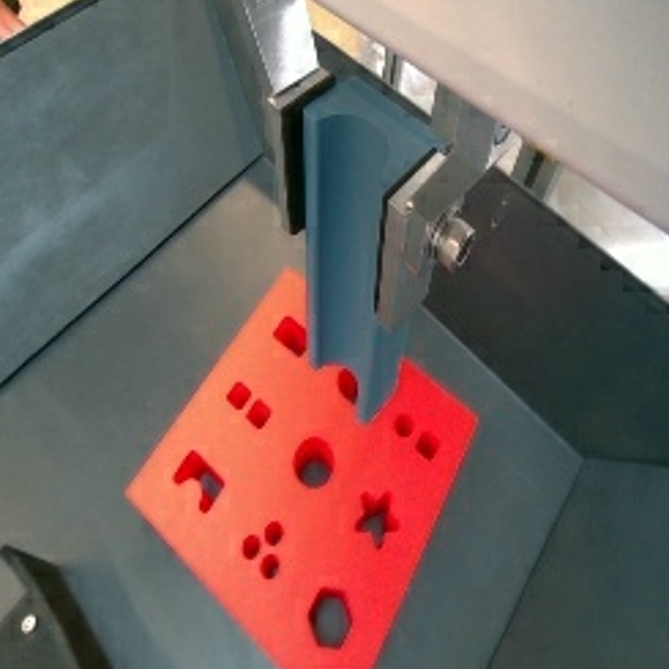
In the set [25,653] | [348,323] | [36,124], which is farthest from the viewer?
[36,124]

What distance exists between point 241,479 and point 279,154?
280 mm

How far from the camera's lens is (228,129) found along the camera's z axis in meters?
0.568

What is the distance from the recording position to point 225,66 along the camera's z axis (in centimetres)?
56.2

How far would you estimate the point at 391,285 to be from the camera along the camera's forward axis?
0.122 meters

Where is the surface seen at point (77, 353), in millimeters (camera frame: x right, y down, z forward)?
(-287, 16, 471)

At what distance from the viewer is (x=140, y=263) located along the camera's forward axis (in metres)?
0.520

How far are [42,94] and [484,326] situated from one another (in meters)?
0.518

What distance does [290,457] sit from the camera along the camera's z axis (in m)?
0.383

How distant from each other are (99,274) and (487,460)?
0.461 metres

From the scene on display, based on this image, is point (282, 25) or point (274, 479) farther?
point (274, 479)

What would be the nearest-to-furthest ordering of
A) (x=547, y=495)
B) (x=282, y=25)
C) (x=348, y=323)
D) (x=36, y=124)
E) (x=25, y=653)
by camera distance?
1. (x=282, y=25)
2. (x=348, y=323)
3. (x=25, y=653)
4. (x=547, y=495)
5. (x=36, y=124)

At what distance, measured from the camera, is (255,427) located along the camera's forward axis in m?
0.412

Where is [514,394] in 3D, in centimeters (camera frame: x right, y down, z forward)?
(19.8, 5.0, 46.8)

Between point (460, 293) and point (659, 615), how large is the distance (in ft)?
0.873

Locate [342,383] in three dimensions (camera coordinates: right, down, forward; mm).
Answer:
(8, 37, 426)

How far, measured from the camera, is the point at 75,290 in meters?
0.481

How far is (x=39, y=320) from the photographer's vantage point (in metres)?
0.464

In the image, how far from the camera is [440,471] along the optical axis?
382 millimetres

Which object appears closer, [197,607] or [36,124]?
[197,607]

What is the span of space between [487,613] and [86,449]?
40.8 cm

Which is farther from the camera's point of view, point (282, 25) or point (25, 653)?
point (25, 653)

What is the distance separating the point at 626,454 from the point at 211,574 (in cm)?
39.0
